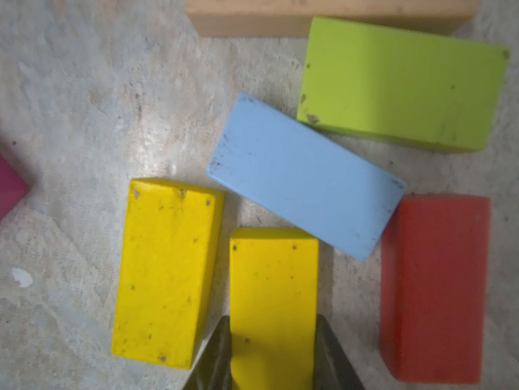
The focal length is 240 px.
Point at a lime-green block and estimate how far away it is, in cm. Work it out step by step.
Pixel: (397, 86)
Edges: (304, 71), (497, 102)
Size in the image = sqrt((497 - 304)^2 + (102 - 71)^2) = 195 px
True size: about 6.1 cm
Depth = focal length * true size / size in the image = 240 * 6.1 / 195 = 7.5 cm
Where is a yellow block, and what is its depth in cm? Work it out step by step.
Pixel: (173, 222)
Edges: (152, 363), (178, 183)
Size in the image = sqrt((178 - 152)^2 + (363 - 183)^2) = 182 px
True size: about 6.1 cm
Depth = focal length * true size / size in the image = 240 * 6.1 / 182 = 8.0 cm
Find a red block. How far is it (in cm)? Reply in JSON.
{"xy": [435, 236], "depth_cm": 7.8}
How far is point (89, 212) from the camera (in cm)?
9.7
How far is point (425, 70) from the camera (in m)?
0.07
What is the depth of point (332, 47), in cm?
7.4
